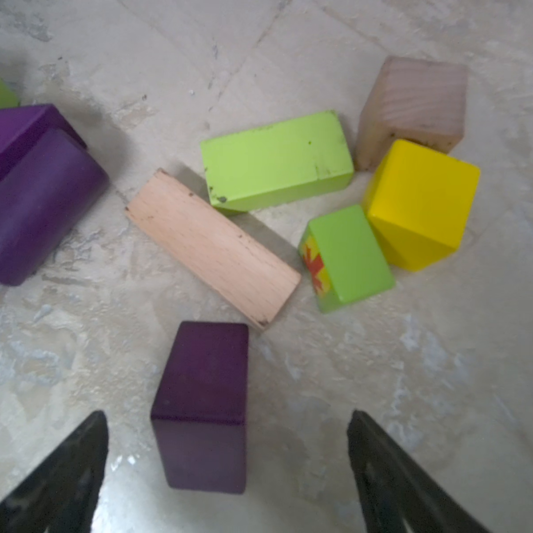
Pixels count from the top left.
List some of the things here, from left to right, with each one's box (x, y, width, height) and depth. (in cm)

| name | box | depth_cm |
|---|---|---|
| natural wooden plank block | [126, 169, 175, 159] | 11.4 |
| purple rectangular block | [151, 322, 98, 171] | 9.1 |
| green cube block | [201, 111, 153, 101] | 12.4 |
| green cube block | [299, 205, 95, 108] | 9.9 |
| natural wooden cube | [354, 56, 114, 114] | 10.9 |
| yellow cube block | [362, 139, 118, 132] | 10.0 |

